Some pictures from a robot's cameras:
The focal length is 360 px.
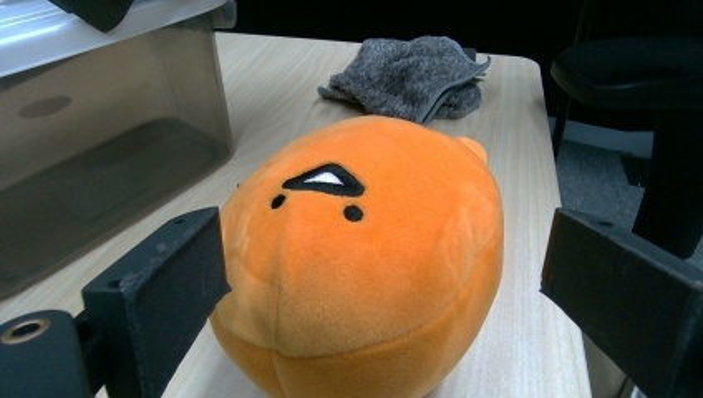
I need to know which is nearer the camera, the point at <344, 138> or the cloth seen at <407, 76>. The point at <344, 138>, I think.
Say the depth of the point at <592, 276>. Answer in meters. Looks like 0.080 m.
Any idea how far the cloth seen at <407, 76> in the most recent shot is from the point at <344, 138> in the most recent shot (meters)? They're about 0.244 m apart.
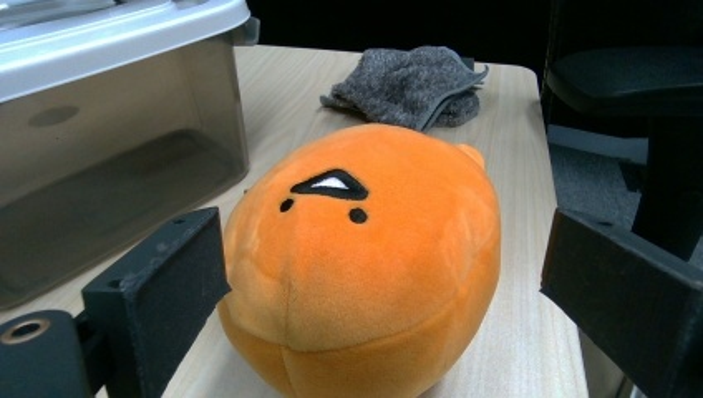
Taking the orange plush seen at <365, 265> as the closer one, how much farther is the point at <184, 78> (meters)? That's about 0.131 m.
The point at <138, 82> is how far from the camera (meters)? It's about 0.217 m away.
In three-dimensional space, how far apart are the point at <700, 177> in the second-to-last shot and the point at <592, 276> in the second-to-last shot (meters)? About 0.309 m apart.
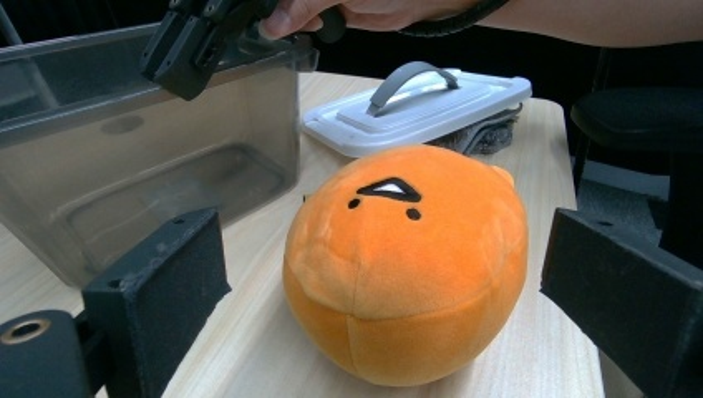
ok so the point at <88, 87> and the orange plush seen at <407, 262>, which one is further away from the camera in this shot The point at <88, 87> is the farther one.
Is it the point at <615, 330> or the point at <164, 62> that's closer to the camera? The point at <615, 330> is nearer.
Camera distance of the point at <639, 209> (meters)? It's about 1.292 m away.
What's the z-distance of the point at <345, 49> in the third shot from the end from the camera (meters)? Roughly 0.479 m.
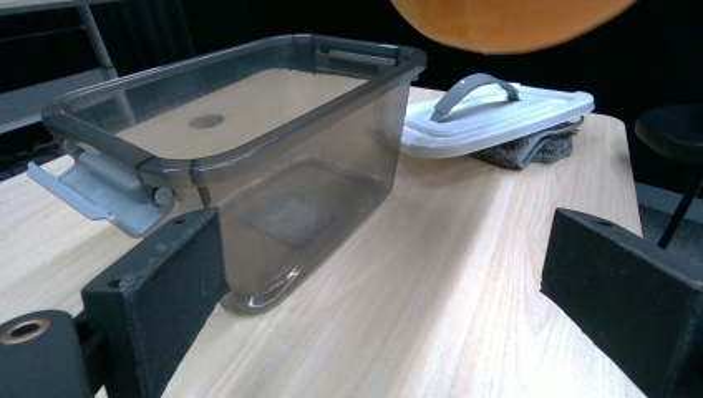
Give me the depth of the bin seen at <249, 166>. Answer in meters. I'd estimate 0.162 m.
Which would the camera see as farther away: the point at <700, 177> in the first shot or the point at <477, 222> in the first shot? Farther: the point at <700, 177> in the first shot
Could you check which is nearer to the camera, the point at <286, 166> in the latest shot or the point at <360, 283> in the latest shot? Looks like the point at <286, 166> in the latest shot.
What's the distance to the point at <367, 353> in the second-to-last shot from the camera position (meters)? Somewhere near 0.143 m.
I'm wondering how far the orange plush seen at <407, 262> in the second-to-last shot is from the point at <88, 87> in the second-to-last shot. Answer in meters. About 0.322 m.
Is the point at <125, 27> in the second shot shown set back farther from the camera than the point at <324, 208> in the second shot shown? Yes.
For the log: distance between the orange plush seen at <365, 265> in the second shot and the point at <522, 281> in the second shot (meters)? Best guess: 0.155 m.
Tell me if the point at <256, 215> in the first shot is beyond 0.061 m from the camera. Yes.
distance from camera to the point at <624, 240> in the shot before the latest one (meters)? Depth: 0.075 m.
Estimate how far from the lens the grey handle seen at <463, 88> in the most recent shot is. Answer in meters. Close to 0.413 m.
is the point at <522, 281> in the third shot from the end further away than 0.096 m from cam Yes.
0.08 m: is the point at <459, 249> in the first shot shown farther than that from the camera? Yes.
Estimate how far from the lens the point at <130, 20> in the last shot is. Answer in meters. Estimated at 2.090 m.
